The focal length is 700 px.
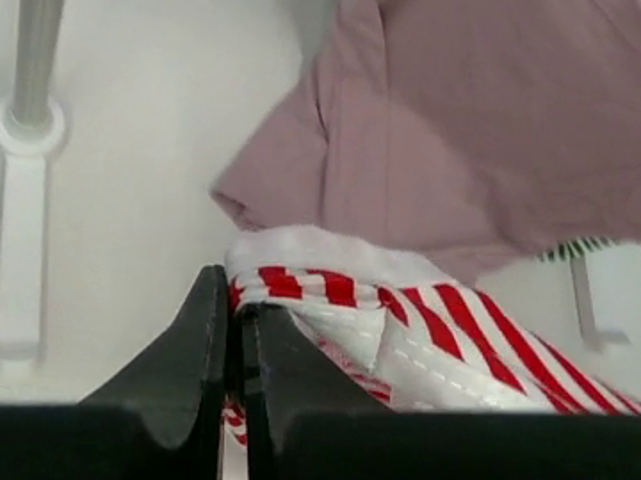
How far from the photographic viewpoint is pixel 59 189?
0.516 meters

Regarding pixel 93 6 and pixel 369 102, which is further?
pixel 369 102

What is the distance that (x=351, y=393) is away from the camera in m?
0.085

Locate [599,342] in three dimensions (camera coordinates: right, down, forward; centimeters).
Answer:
(24.8, 9.1, 65.6)

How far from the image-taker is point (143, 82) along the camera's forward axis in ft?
1.849

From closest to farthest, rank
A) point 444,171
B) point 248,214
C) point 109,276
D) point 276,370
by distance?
point 276,370
point 109,276
point 248,214
point 444,171

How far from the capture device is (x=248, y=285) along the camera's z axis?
0.426 feet

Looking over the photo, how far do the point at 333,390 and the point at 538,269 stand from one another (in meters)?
0.616

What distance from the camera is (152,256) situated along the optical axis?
532 millimetres

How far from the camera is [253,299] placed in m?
0.122

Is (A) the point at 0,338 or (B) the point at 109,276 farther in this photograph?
(B) the point at 109,276

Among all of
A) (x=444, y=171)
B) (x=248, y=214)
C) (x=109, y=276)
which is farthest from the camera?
(x=444, y=171)

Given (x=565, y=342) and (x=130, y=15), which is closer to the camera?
(x=130, y=15)

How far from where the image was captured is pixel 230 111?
1.929 feet

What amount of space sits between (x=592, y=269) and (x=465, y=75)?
0.238 metres

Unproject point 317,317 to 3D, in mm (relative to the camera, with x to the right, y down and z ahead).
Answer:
(-1, 15, 140)

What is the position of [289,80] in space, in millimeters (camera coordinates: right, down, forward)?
(-29, -143, 617)

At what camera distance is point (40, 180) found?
496mm

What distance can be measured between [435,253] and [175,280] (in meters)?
0.227

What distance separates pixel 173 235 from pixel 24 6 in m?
0.237

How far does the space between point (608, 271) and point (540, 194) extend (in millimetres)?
134

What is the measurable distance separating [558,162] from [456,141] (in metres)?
0.096

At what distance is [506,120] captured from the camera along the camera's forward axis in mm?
562
